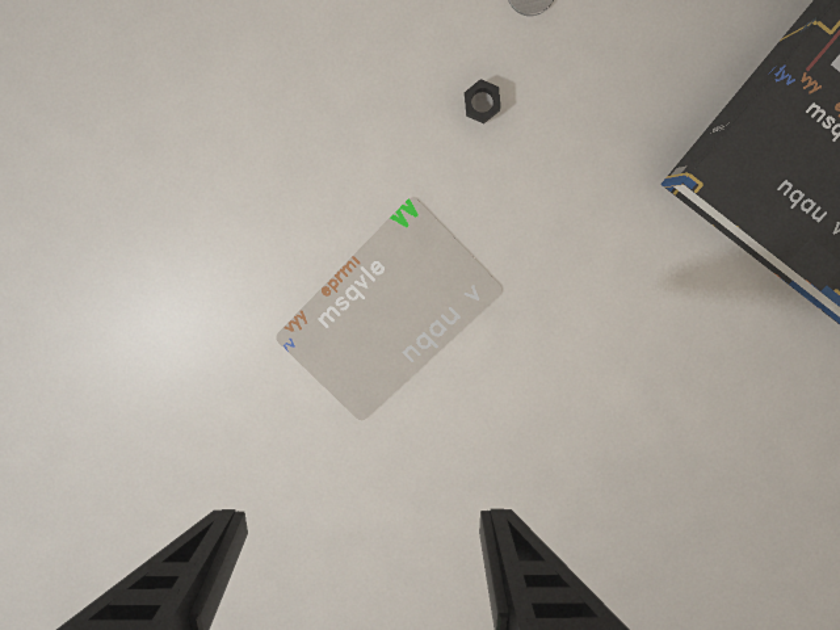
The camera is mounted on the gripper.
[INFO] lateral correction for the nut @ 488,89: Right
[INFO] the point at 639,318 axial distance ahead of gripper: 11.0 centimetres
[INFO] the card @ 389,310 axial distance ahead of gripper: 11.9 centimetres
[INFO] range to the point at 385,172 from gripper tips: 14.0 centimetres
[INFO] distance camera to the nut @ 488,89: 18.4 centimetres
[INFO] the point at 474,520 separation from fingertips: 14.3 centimetres
